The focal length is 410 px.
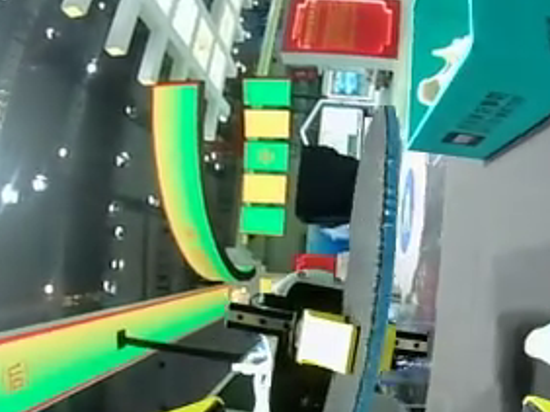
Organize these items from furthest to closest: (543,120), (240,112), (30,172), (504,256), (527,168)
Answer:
(240,112), (30,172), (504,256), (527,168), (543,120)

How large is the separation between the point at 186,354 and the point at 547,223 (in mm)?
8018

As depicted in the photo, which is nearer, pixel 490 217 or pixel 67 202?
pixel 490 217

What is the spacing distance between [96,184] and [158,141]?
1.52m

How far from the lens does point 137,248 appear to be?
7773 mm

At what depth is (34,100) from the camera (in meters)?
5.11

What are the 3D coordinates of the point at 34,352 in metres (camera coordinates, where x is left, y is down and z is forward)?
(3.826, 2.002, 5.286)

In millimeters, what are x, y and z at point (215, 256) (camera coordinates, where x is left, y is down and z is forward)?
(1171, 950, 7973)

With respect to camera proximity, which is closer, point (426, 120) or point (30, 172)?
point (426, 120)

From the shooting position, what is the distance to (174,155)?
7616mm

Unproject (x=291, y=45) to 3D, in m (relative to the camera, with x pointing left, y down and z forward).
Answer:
(-0.189, -2.976, 7.337)

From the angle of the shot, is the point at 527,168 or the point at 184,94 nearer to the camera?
the point at 527,168

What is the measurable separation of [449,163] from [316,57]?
22.576 ft

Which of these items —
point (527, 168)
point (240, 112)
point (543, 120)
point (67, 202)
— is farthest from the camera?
point (240, 112)

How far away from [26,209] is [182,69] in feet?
13.43

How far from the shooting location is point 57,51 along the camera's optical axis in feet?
17.43

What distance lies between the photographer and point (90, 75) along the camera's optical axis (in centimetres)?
609.2

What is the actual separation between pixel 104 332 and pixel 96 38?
4.96 m

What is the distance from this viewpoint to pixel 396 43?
22.105 feet

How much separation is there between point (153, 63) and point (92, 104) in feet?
4.87

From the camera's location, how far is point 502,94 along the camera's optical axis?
1.245 ft

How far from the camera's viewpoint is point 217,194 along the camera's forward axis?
325.41 inches

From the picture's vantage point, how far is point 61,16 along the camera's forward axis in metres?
5.18
